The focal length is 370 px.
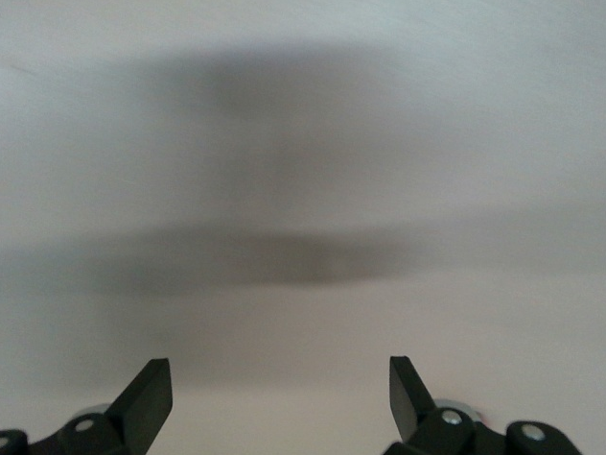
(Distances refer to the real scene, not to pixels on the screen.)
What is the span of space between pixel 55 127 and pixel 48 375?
0.214m

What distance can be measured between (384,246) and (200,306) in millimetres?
135

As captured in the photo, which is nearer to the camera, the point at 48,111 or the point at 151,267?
the point at 48,111

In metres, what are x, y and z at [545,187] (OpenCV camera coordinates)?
(0.138, -0.023, 0.209)

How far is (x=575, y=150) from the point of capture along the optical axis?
0.199 m

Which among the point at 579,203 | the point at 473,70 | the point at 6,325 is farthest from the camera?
the point at 6,325

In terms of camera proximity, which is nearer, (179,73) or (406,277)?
(179,73)

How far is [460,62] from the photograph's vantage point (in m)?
0.186

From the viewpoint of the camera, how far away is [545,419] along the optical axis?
0.930 feet

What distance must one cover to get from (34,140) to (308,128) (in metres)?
0.165

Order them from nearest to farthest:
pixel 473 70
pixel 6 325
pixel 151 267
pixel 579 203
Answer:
pixel 473 70, pixel 579 203, pixel 151 267, pixel 6 325

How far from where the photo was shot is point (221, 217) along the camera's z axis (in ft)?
0.763

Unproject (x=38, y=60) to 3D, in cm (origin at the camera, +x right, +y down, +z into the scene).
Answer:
(-14.4, -9.1, 20.2)

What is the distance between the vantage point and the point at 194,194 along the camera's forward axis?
227 millimetres

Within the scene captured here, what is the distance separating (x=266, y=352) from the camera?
0.277 m

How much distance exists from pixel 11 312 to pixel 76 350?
2.14 inches

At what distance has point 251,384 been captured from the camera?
0.292m

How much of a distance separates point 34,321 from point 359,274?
24.9 centimetres

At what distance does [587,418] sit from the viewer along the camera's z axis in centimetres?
27.9

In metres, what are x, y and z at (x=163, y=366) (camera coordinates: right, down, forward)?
(-0.054, 0.053, 0.142)

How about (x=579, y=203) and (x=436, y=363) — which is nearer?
(x=579, y=203)

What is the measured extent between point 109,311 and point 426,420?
0.245 meters

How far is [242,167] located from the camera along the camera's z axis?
218 mm
